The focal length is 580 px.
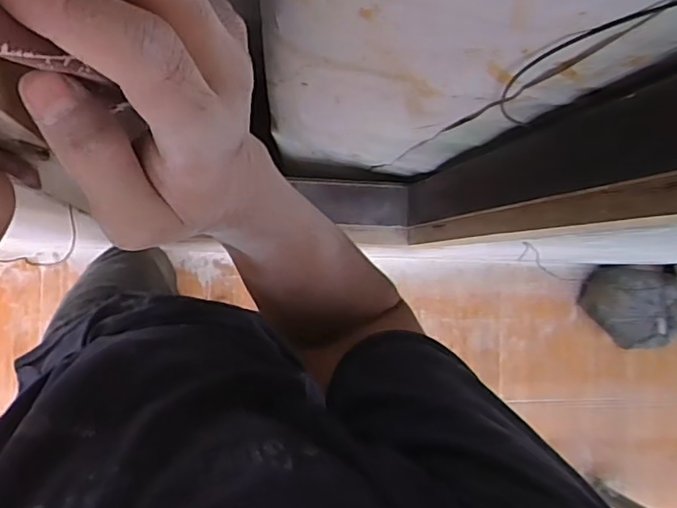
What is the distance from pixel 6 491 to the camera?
0.871 ft

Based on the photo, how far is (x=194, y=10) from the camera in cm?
15.9

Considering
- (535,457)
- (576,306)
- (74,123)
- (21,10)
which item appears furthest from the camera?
(576,306)

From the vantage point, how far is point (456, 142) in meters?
0.722

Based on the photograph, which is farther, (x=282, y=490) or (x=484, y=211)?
(x=484, y=211)

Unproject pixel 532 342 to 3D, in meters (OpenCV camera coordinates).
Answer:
(0.507, 0.232, 1.555)

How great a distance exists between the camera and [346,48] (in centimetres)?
42.2

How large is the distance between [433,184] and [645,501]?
3.896ft

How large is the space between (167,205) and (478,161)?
0.601 m

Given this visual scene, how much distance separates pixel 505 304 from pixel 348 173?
679mm

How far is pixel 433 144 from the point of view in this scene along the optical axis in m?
0.748

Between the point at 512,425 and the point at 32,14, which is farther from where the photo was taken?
the point at 512,425

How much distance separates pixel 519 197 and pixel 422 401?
0.401 metres

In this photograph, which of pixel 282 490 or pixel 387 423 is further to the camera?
pixel 387 423

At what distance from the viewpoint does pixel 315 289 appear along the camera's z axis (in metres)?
0.356

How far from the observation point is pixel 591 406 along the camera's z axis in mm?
1563

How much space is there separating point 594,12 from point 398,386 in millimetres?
259

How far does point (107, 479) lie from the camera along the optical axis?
0.899 feet

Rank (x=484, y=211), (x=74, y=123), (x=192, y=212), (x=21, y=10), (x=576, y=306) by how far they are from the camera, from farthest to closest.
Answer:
(x=576, y=306) > (x=484, y=211) > (x=192, y=212) > (x=74, y=123) > (x=21, y=10)

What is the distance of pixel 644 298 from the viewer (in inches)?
54.52

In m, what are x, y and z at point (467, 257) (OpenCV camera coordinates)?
(0.318, 0.009, 1.460)

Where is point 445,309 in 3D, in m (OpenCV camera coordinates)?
(0.268, 0.140, 1.482)

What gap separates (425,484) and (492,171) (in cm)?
50.9
